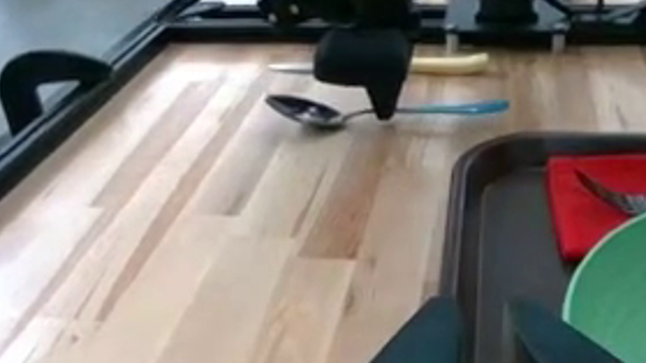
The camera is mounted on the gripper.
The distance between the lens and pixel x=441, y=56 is 76.3 centimeters.
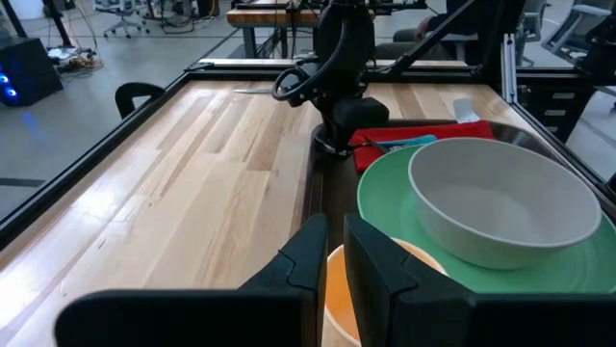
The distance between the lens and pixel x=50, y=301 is 30.0 centimeters.
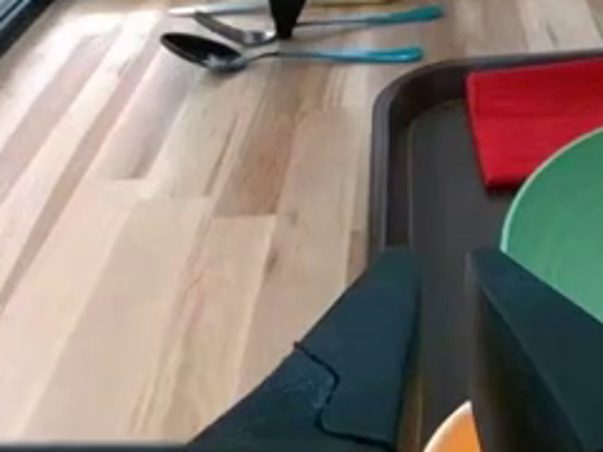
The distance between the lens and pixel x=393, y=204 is 46.4 centimeters.
